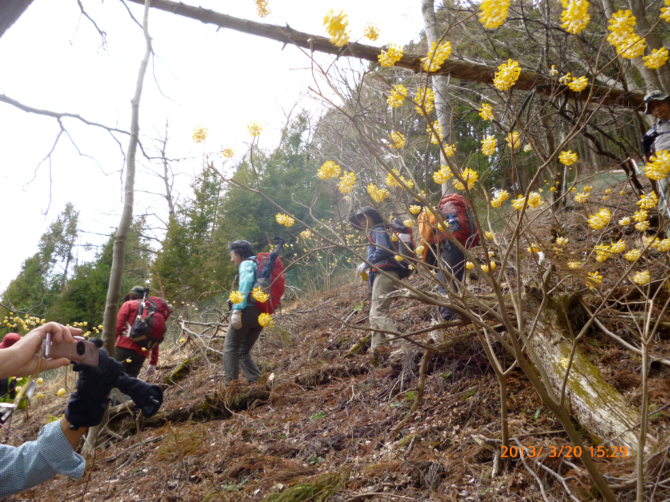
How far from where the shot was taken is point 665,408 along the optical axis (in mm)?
2043

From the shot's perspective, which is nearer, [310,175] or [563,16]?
[563,16]

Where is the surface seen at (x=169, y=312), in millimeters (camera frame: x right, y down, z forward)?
(-2455, 919, 5285)

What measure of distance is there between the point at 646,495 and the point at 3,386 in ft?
9.75

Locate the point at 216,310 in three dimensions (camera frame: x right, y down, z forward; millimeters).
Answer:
(-2427, 1217, 7309)

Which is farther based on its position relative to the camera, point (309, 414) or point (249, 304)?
point (249, 304)

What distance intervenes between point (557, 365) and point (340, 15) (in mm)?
2590

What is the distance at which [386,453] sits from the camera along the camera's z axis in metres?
2.55

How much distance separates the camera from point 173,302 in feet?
32.9

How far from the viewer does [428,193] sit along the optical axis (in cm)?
229

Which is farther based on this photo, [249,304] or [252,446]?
[249,304]

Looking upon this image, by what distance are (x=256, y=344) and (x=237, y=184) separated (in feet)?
16.6

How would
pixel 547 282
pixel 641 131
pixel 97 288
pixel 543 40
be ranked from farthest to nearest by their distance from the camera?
pixel 97 288
pixel 641 131
pixel 543 40
pixel 547 282

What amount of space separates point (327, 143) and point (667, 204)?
9.42 meters

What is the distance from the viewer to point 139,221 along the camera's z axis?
13.8 metres

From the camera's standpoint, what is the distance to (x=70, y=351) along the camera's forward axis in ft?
4.66

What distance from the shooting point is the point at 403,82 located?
7.13 m

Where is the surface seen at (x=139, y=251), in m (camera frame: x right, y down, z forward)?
(-9.21, 0.02, 16.78)

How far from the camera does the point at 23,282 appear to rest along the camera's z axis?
49.1 ft

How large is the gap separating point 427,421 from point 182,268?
1111 centimetres

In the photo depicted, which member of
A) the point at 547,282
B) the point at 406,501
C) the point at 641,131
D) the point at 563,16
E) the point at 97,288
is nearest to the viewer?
the point at 563,16

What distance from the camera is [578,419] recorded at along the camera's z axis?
7.30ft

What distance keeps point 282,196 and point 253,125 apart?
10872 mm
